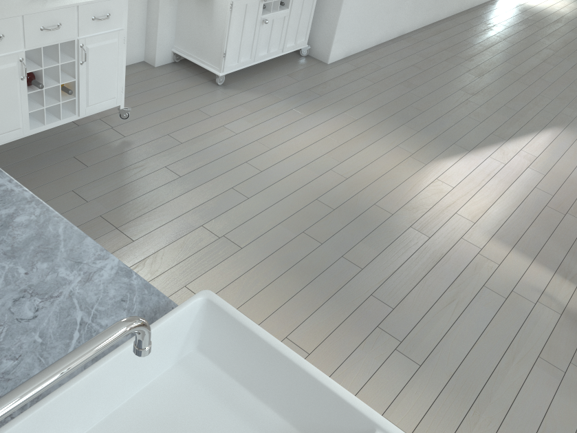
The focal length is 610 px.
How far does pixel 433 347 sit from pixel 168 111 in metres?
2.36

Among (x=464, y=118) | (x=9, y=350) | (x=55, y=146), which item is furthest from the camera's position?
(x=464, y=118)

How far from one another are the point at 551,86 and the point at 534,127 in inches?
44.5

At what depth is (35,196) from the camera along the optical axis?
5.48 feet

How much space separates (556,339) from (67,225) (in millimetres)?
2478

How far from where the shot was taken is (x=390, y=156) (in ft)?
13.9

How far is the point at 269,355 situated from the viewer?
1.36 metres

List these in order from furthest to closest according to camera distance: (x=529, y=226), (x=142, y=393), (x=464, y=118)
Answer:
(x=464, y=118)
(x=529, y=226)
(x=142, y=393)

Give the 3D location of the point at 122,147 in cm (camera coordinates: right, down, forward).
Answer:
(-101, -42, 368)

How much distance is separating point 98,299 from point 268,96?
11.1ft

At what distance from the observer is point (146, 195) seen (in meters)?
3.35

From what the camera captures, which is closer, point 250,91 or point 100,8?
point 100,8

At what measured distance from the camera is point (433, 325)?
2.98 meters

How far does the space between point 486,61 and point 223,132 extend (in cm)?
337

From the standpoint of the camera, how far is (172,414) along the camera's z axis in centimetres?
132

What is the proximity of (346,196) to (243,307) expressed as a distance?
1192 mm

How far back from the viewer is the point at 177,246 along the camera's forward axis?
3069mm

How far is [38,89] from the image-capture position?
309cm

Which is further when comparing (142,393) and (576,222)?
(576,222)

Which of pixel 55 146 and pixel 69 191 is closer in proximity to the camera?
pixel 69 191

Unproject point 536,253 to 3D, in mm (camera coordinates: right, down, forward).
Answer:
(1452, 217, 3626)

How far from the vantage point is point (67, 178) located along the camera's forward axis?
3.34 m

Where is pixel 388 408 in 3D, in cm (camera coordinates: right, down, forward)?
(41, 79, 254)
